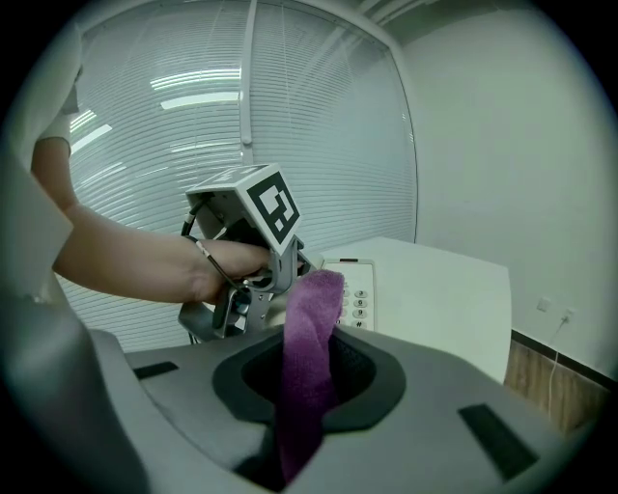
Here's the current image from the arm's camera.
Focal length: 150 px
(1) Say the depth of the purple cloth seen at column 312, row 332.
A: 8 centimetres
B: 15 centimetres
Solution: A
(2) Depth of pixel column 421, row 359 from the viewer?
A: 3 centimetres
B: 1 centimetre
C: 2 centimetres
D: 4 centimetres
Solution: D
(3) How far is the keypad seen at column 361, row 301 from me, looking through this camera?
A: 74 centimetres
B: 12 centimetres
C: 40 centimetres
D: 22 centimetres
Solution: D
